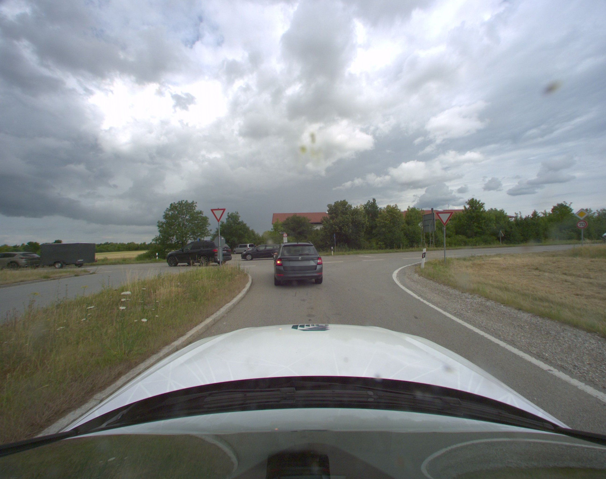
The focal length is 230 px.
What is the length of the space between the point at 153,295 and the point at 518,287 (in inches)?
389

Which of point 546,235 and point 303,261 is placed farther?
point 546,235

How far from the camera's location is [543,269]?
30.7 feet

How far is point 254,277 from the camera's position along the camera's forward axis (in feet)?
30.7

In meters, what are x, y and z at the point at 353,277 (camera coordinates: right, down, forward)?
(1.84, 1.55, 8.96)

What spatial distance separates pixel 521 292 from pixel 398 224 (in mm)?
36982

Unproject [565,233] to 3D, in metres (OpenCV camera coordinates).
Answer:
(45.59, -0.89, 40.09)

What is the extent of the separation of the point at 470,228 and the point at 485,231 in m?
2.61

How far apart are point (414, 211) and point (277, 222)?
26649mm

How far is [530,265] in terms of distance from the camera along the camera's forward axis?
1018 centimetres

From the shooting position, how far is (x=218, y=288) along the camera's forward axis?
6.46 m

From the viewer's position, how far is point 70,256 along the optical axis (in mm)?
20664

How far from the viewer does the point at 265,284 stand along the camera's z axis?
7.91 metres

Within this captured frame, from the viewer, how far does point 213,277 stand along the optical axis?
8152 mm

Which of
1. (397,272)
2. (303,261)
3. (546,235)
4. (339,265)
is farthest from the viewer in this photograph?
(546,235)

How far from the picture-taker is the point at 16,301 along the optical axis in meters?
6.75

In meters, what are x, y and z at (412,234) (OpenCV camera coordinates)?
(16.73, -0.59, 36.04)

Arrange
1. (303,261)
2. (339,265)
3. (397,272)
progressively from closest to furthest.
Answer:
(303,261), (397,272), (339,265)

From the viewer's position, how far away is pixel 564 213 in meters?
41.2

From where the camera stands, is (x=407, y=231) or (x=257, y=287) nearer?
(x=257, y=287)

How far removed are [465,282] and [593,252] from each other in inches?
512

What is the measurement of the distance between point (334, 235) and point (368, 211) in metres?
17.0

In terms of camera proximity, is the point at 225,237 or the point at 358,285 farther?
the point at 225,237
